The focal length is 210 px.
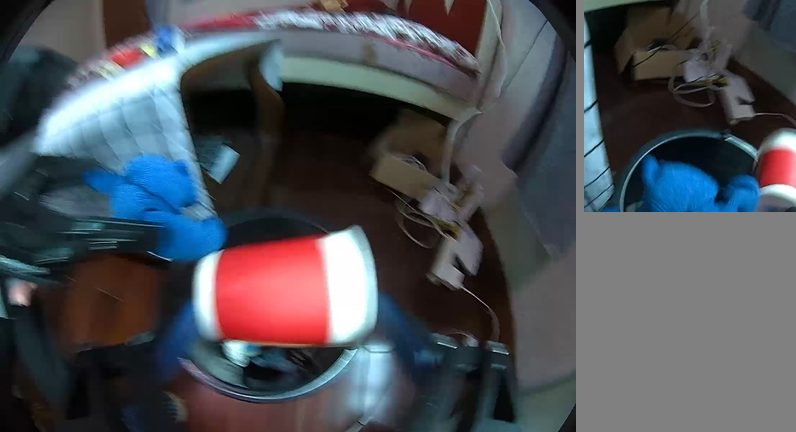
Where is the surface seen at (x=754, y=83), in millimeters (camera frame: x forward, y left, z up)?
(856, -276, 103)

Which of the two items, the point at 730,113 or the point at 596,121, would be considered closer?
the point at 596,121

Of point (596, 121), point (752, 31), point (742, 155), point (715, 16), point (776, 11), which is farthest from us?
point (715, 16)

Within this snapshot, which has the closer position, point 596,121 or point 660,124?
point 596,121

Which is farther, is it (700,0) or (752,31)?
(700,0)

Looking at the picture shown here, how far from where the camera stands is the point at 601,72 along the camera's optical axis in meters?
0.761

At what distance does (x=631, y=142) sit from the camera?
0.559m

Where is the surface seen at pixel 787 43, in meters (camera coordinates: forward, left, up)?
(0.527, -0.275, 0.192)

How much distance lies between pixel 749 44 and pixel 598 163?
80.7 centimetres

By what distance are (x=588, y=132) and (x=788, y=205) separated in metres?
0.159

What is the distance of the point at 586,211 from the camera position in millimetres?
179

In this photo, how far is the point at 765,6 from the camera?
559 mm

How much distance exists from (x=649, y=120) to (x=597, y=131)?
0.505 meters

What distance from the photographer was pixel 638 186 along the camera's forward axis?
10.90 inches

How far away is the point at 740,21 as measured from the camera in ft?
2.628

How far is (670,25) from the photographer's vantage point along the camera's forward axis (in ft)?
3.026

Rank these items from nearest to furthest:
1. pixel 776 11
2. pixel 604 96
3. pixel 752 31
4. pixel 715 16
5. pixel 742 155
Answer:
pixel 742 155 → pixel 776 11 → pixel 604 96 → pixel 752 31 → pixel 715 16

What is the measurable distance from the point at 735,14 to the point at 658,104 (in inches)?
19.90

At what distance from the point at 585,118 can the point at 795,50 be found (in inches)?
22.25

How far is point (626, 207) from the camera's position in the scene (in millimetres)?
234

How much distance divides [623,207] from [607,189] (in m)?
0.038

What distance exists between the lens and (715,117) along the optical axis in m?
0.698

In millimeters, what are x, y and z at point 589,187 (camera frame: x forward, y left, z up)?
(156, 91, -68)
